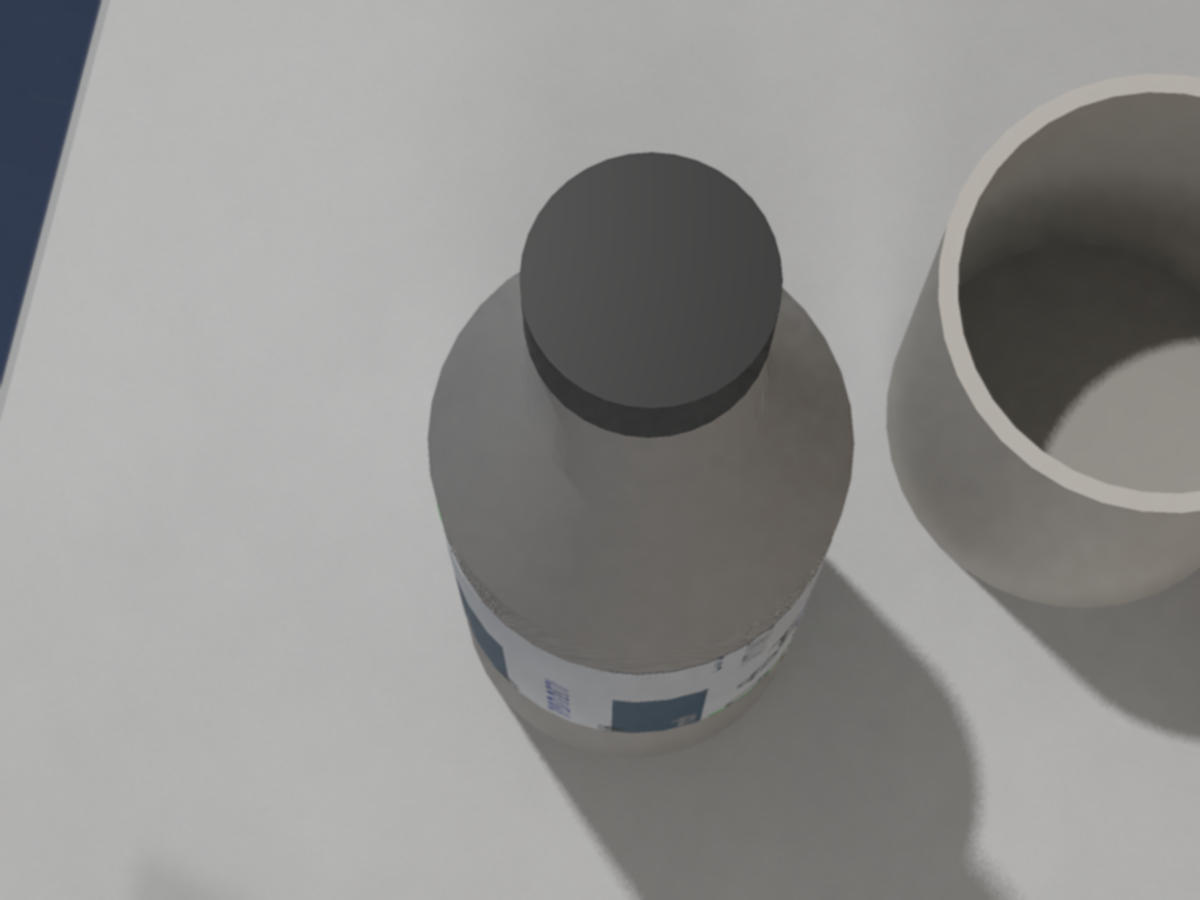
<question>which one closer to camera, the bottle seen at (639, 460) or pixel (23, 426)?</question>
<answer>bottle seen at (639, 460)</answer>
<question>What's the distance to pixel (564, 166) from the camera position in centimeters?</question>
<answer>63</answer>
<question>Estimate the camera's range to pixel (1039, 28). [centimeters]</question>
<answer>63</answer>
<question>How far does pixel (139, 702) lie from the point of view of this shot in centimeters?</question>
<answer>61</answer>
<question>For this image, determine the depth of pixel (998, 291). [centimeters]</question>
<answer>62</answer>
